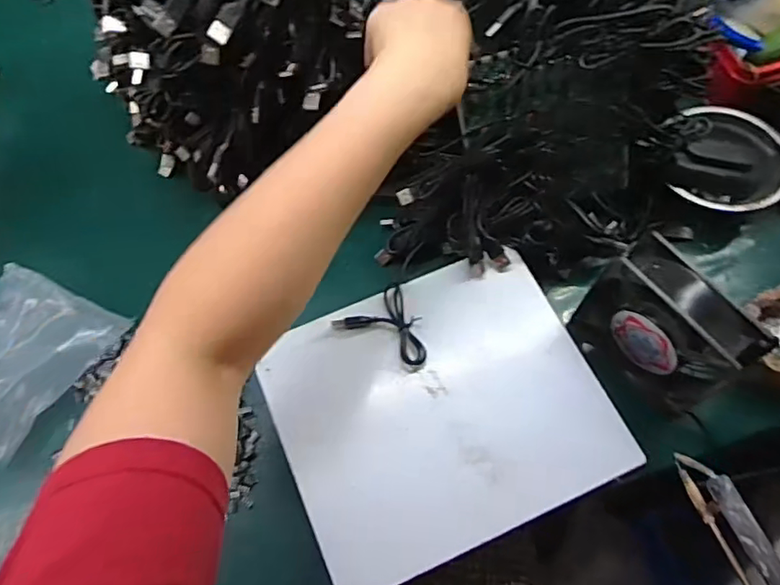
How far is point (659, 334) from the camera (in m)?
0.418
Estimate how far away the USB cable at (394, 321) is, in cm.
46.2
